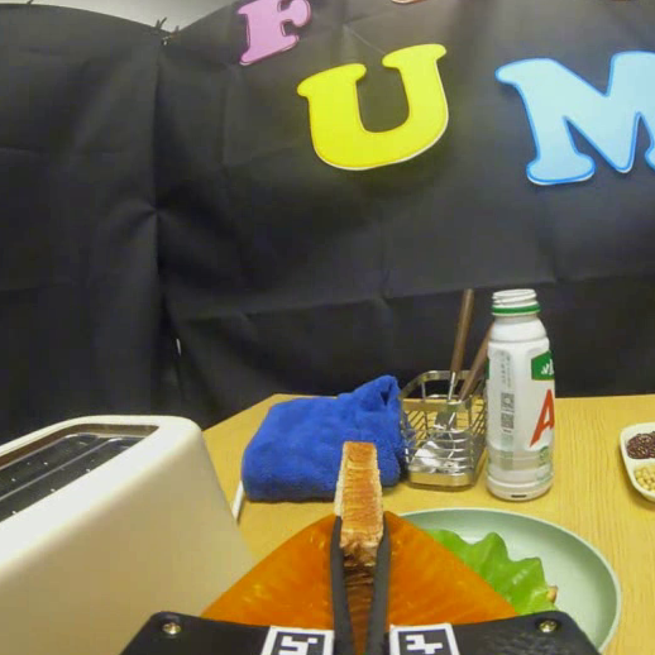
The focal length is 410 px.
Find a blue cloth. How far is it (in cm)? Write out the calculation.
Location: (314, 453)
Endpoints: (242, 469), (410, 425)
Span in the image = √((410 − 242)² + (469 − 425)²) = 174 px
Physical span ≈ 17.4 cm
Distance from the camera = focal length × physical span / span in the image = 410 × 17.4 / 174 = 41.0 cm
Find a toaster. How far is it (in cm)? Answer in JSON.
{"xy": [49, 541], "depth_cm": 8.5}
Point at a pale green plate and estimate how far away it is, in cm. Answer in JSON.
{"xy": [587, 573], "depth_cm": 19.3}
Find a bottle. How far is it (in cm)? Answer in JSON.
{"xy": [520, 396], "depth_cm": 31.5}
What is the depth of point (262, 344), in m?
0.886
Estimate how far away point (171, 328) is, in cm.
100.6
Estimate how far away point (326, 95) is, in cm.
72.0
